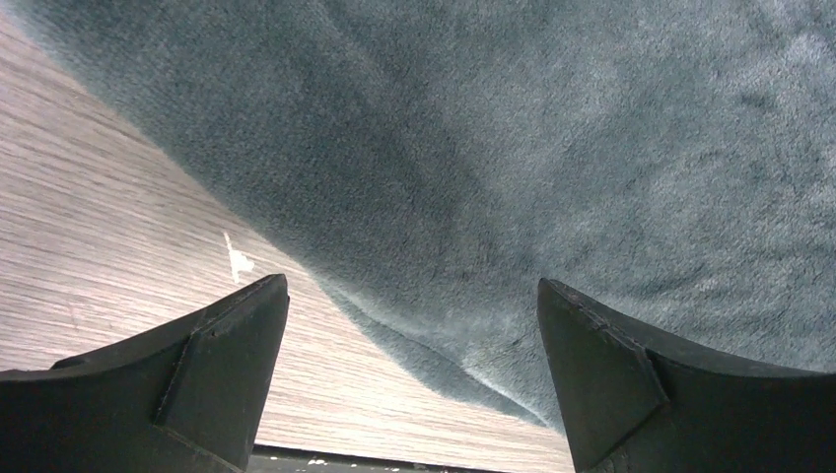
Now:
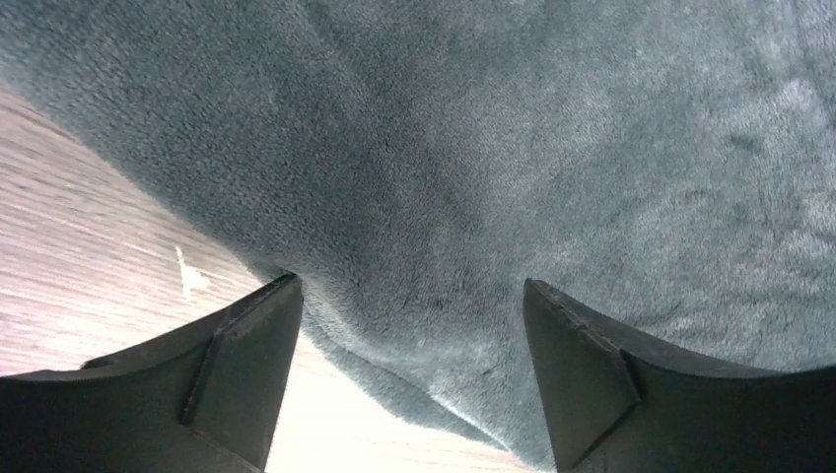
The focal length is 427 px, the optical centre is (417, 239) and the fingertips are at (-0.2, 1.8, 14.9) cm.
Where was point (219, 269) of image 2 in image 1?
[262, 252]
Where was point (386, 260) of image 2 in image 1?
[410, 235]
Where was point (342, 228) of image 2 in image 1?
[357, 204]
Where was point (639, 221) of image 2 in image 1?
[655, 186]
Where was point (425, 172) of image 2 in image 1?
[445, 151]
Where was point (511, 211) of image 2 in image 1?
[528, 184]
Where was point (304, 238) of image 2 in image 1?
[324, 211]
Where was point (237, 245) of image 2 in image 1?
[269, 222]
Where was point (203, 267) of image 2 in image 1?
[248, 250]
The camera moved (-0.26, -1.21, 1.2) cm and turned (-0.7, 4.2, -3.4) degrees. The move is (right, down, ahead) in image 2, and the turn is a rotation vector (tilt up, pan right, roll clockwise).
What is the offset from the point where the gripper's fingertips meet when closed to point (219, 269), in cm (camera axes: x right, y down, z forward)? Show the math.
Match in image 1: (262, 252)
Lens distortion: small
Without the rotation = (262, 252) rotated by (0.7, -4.2, 3.4) degrees = (225, 237)
Shift in y = 237 − 269 = -32 px
Pixels from centre = 237 − 239 = -2 px
Depth = (focal length × move down − pixels from centre × move ahead) / shift = (427 × (-1.21) − (-2) × 1.2) / (-32) = (-516.67 − (-2.4)) / (-32) = -514.27 / (-32) = 16.1 cm
Right of the camera = (x − centre x) × depth / focal length = (219 − 417) × 16.1 / 427 = -7.5 cm
Down from the camera = (y − centre y) × depth / focal length = (269 − 239) × 16.1 / 427 = 1.1 cm
Offset = (right, down, depth) − fingertips = (-7.5, 1.1, 16.1) − (-0.2, 1.8, 14.9) = (-7.3, -0.7, 1.2) cm
Between the fingers? no
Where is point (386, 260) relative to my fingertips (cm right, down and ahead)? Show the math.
Match in image 1: (410, 235)
Lens distortion: small
Without the rotation = (410, 235) rotated by (0.7, -4.2, 3.4) degrees = (379, 228)
Shift in y = 228 − 260 = -32 px
Pixels from centre = 228 − 239 = -11 px
Depth = (focal length × move down − pixels from centre × move ahead) / shift = (427 × (-1.21) − (-11) × 1.2) / (-32) = (-516.67 − (-13.2)) / (-32) = -503.47 / (-32) = 15.7 cm
Right of the camera = (x − centre x) × depth / focal length = (386 − 417) × 15.7 / 427 = -1.1 cm
Down from the camera = (y − centre y) × depth / focal length = (260 − 239) × 15.7 / 427 = 0.8 cm
Offset = (right, down, depth) − fingertips = (-1.1, 0.8, 15.7) − (-0.2, 1.8, 14.9) = (-0.9, -1.0, 0.8) cm
Between the fingers? maybe
